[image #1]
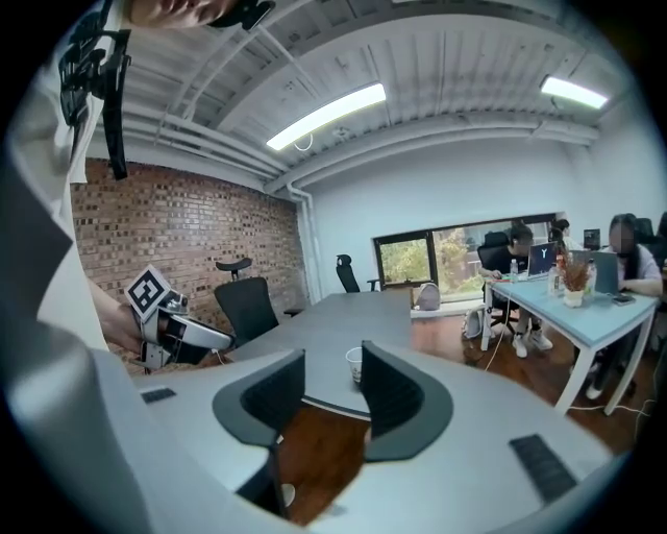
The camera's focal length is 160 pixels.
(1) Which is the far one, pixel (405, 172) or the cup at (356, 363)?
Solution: Pixel (405, 172)
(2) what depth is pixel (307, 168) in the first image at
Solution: 2.04 m
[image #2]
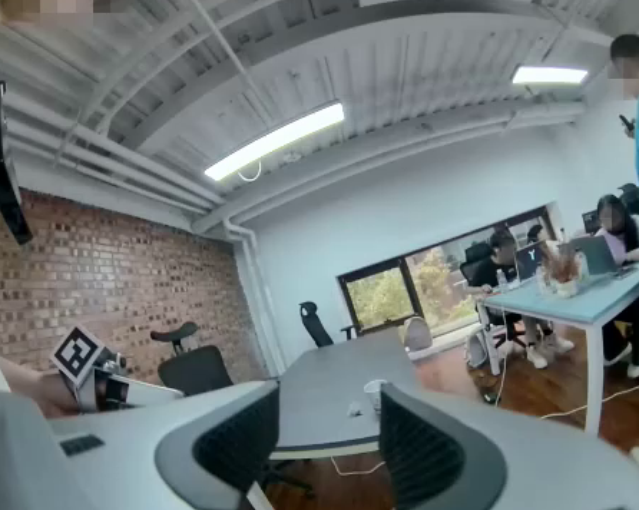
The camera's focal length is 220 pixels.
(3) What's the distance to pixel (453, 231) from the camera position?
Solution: 2.61 m
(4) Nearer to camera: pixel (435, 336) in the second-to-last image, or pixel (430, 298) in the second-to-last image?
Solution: Pixel (435, 336) in the second-to-last image
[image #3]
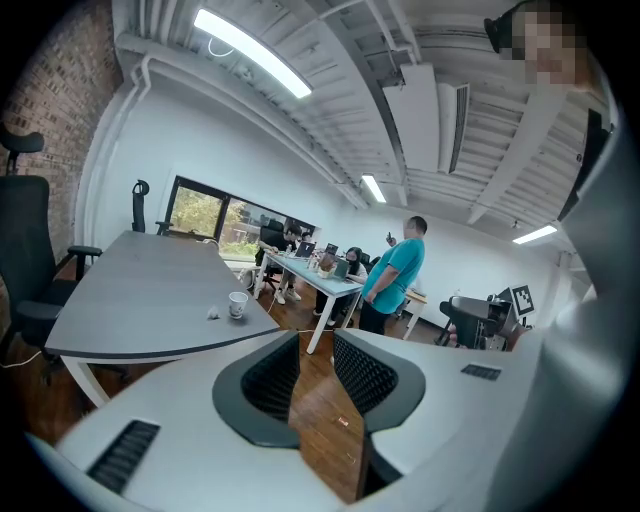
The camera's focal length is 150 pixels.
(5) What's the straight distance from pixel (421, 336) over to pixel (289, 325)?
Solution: 2.64 m
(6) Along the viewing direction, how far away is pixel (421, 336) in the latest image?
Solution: 2.43 m
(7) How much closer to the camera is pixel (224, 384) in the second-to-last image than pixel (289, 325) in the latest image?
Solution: 0.45 m
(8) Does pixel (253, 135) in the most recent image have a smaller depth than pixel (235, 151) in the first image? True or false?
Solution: False
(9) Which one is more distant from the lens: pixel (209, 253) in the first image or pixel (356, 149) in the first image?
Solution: Pixel (356, 149) in the first image
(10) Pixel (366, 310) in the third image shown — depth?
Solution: 1.33 m
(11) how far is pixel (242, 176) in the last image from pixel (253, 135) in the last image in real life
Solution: 0.74 m
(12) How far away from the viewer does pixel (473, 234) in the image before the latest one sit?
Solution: 2.64 m
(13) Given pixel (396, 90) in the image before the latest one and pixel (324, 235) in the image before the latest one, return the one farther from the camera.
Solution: Pixel (324, 235) in the image before the latest one
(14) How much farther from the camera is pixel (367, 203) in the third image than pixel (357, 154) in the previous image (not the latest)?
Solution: 2.18 m
